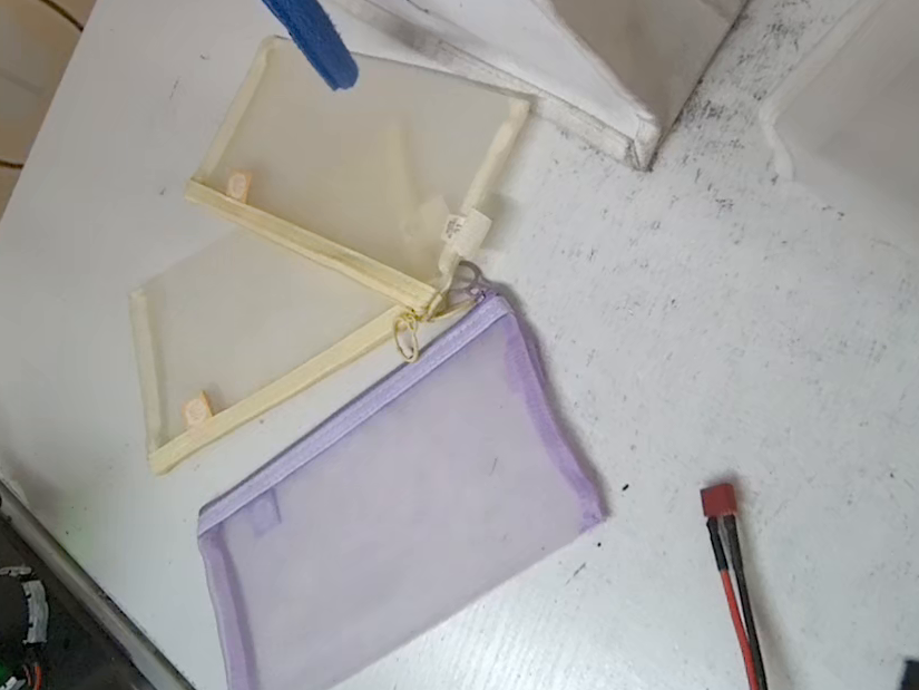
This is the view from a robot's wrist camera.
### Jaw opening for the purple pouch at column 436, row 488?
118 millimeters

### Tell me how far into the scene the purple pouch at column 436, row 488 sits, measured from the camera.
372 millimeters

